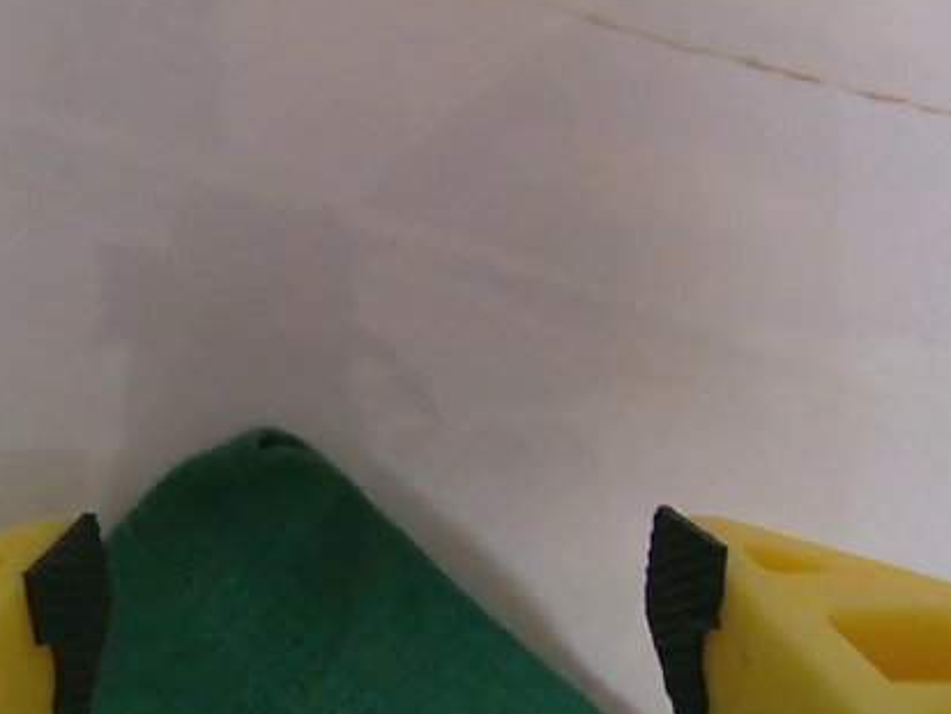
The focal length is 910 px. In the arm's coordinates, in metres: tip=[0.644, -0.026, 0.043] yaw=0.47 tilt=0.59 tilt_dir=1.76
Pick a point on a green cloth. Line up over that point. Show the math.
Green cloth: at (291, 643)
Going straight down, the gripper lands at: (351, 530)
Gap right in the image: about -0.007 m
Gap up in the image: about -0.013 m
Image right, in the arm's axes = (cos(yaw), sin(yaw)) = (cos(0.47), sin(0.47)) = (0.892, 0.453)
Image up, in the arm's axes = (-sin(yaw), cos(yaw)) = (-0.453, 0.892)
Move = gap right * image right + gap up * image up = -0.007 * (0.892, 0.453) + (-0.013) * (-0.453, 0.892) = (0.000, -0.015) m
Target = tip + move = (0.644, -0.026) + (0.000, -0.015) = (0.644, -0.041) m
Length of the move = sqrt(0.000^2 + (-0.015)^2) = 0.015 m
Lined up before the move (within 0.02 m)? 0.015 < 0.02, so yes
